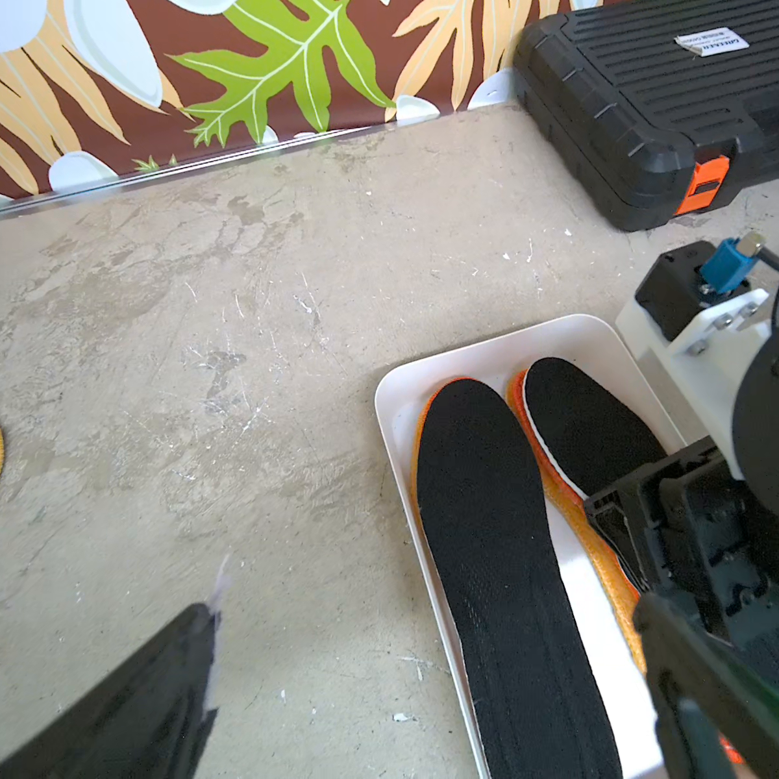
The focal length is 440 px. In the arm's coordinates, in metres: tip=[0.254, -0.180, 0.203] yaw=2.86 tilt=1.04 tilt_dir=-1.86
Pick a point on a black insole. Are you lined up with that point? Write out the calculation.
Black insole: at (544, 726)
Where the gripper would land if it went straight down: (430, 663)
Gap right in the image ~ 0.059 m
Gap up in the image ~ -0.027 m
Image right, in the arm's axes = (cos(yaw), sin(yaw)) = (cos(2.86), sin(2.86)) = (-0.961, 0.278)
Image up, in the arm's axes = (-sin(yaw), cos(yaw)) = (-0.278, -0.961)
Move = gap right * image right + gap up * image up = 0.059 * (-0.961, 0.278) + (-0.027) * (-0.278, -0.961) = (-0.049, 0.042) m
Target = tip + move = (0.254, -0.180) + (-0.049, 0.042) = (0.205, -0.138) m
Distance to move = sqrt((-0.049)**2 + 0.042**2) = 0.065 m
Lined up (within 0.02 m)? 0.065 >= 0.02, so no
